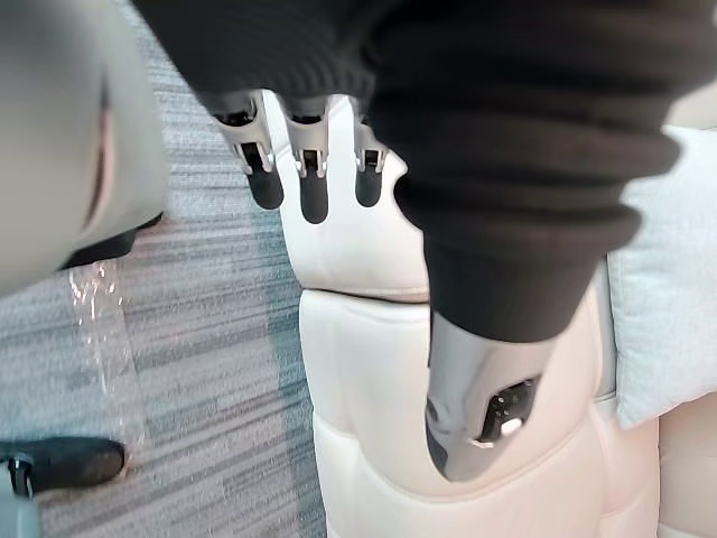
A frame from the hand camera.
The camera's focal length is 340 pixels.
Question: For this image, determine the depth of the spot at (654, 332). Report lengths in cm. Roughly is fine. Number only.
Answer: 45

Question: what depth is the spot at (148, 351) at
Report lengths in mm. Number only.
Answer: 530

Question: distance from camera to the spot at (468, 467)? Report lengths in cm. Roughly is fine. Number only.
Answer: 9

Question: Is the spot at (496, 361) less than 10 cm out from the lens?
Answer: Yes

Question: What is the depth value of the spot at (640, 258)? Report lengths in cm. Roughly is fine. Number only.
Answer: 44

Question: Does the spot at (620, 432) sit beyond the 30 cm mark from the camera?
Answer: Yes

